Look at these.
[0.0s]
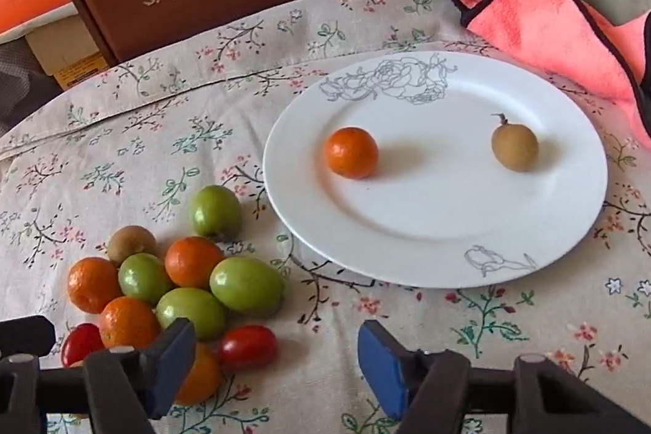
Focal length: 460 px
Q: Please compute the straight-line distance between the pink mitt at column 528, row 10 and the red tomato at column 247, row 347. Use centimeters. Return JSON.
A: {"result_cm": 32.4}
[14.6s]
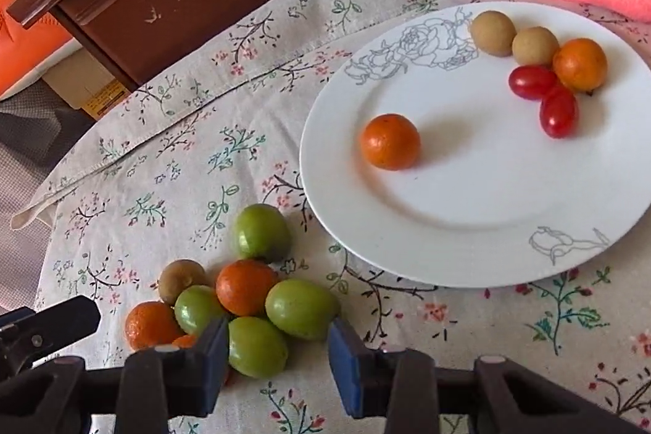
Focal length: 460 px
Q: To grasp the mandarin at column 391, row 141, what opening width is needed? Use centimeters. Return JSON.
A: {"result_cm": 3.2}
